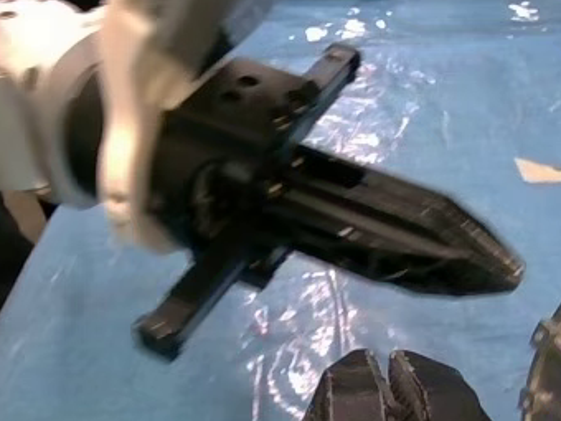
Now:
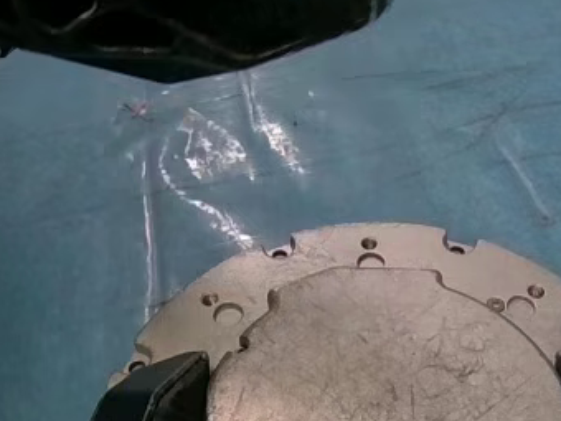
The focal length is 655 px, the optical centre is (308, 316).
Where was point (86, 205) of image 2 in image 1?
[212, 399]
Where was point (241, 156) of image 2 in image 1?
hidden
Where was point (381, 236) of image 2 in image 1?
out of view
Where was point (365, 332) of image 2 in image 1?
out of view
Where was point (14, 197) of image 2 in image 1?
[162, 385]
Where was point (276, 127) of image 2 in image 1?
hidden
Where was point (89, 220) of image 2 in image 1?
[213, 411]
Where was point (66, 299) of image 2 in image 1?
out of view
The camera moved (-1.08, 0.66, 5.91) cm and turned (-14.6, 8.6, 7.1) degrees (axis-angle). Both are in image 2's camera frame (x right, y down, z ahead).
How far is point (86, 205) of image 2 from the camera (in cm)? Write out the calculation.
Same point in image 1: (212, 399)
Lens distortion: small
Without the rotation = (212, 399) rotated by (14.6, -8.6, -7.1) degrees = (110, 249)
Disparity in y = 249 - 205 = 44 px
Pixels from centre = 249 - 316 = -67 px
Depth = (focal length × move down - pixels from centre × move ahead) / disparity = (655 × 0.66 - (-67) × 5.91) / 44 = (432.3 - (-395.97)) / 44 = 828.27 / 44 = 18.8 cm
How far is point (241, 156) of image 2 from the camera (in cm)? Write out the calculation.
Same point in image 1: hidden, so can't triangulate
Estimated depth ≈ 18.6 cm
